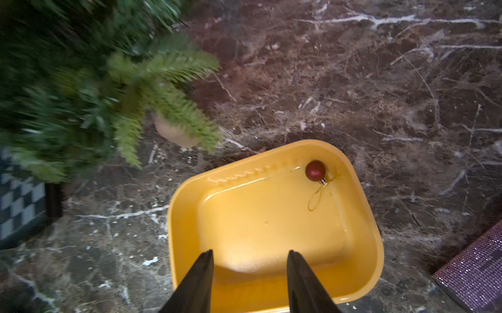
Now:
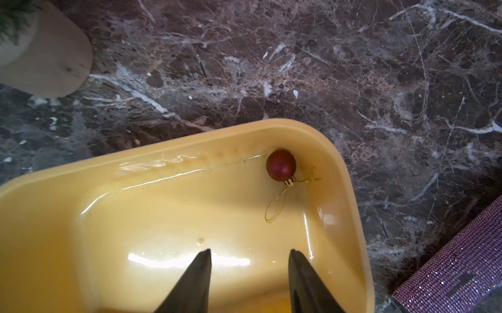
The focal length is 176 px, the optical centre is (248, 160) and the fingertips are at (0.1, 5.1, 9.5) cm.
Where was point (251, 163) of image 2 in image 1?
[295, 172]
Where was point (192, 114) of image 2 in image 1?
[257, 146]
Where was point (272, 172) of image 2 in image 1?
[309, 175]
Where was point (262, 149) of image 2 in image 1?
[302, 162]
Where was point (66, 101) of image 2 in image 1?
[195, 148]
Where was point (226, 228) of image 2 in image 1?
[282, 215]
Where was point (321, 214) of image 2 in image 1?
[347, 202]
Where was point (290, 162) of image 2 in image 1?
[321, 168]
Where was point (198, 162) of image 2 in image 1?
[262, 173]
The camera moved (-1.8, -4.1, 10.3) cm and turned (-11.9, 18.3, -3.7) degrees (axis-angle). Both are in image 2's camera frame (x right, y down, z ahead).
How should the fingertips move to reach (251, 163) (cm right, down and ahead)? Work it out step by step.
In image 1: (295, 172)
Lens distortion: small
Without the rotation = (295, 172) rotated by (11.9, -18.3, 3.7) degrees = (238, 136)
Parallax in y = 136 - 163 = -27 px
Pixels from centre = 136 - 160 = -24 px
Depth = (focal length * move down - pixels from centre * move ahead) / parallax = (176 * (-4.1) - (-24) * 10.3) / (-27) = (-721.6 - (-247.2)) / (-27) = -474.4 / (-27) = 17.6 cm
Right of the camera = (x - centre x) * depth / focal length = (251 - 248) * 17.6 / 176 = 0.3 cm
Down from the camera = (y - centre y) * depth / focal length = (163 - 160) * 17.6 / 176 = 0.3 cm
Offset = (right, down, depth) - fingertips = (0.3, 0.3, 17.6) - (0.1, 5.1, 9.5) = (0.2, -4.8, 8.1) cm
Would the fingertips close on that exact spot? no
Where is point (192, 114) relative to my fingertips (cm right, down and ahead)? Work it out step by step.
In image 1: (257, 146)
Lens distortion: small
Without the rotation = (257, 146) rotated by (11.9, -18.3, 3.7) degrees = (201, 105)
Parallax in x = 201 - 192 = 9 px, too small to triangulate
Depth ≈ 17.9 cm
Right of the camera ≈ -5.7 cm
Down from the camera ≈ -4.4 cm
Offset = (right, down, depth) - fingertips = (-5.7, -4.4, 17.9) - (0.1, 5.1, 9.5) = (-5.8, -9.5, 8.4) cm
Would the fingertips close on that exact spot? no
